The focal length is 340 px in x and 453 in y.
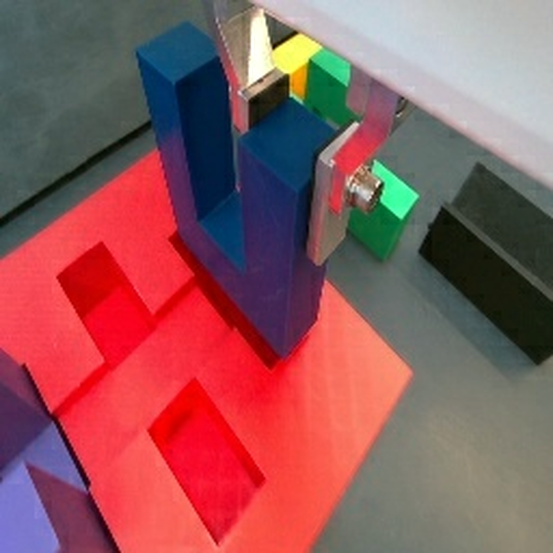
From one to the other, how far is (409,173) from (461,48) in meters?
0.331

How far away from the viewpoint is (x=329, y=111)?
278 mm

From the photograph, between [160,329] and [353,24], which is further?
[160,329]

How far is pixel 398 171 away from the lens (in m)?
0.366

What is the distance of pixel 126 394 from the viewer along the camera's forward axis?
0.204 m

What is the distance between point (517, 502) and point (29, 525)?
28.6 cm

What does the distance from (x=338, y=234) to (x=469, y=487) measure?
7.60 inches

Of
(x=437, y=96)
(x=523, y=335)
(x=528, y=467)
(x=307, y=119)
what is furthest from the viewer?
(x=523, y=335)

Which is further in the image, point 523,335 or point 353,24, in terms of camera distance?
point 523,335

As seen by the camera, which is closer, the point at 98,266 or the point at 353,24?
the point at 353,24

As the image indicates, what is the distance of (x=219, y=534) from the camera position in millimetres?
205

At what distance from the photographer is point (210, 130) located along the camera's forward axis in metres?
0.175

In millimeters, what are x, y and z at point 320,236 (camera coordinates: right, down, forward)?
(19, -12, 129)

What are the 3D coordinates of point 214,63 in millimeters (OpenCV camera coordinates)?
(-26, -76, 158)

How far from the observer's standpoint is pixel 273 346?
0.644ft

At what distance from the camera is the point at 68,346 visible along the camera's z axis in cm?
20.4

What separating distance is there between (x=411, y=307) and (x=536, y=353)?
0.101 metres

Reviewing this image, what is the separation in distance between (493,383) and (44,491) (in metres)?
0.301

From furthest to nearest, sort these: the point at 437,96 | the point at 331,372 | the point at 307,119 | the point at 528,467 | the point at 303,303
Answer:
1. the point at 528,467
2. the point at 331,372
3. the point at 303,303
4. the point at 307,119
5. the point at 437,96

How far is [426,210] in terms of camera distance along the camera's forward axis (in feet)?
1.129

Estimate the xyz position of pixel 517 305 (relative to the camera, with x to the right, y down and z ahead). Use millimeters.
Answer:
(199, 16, 269)

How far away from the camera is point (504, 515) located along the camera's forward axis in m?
0.229

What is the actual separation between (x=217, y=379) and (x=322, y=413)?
0.210 ft
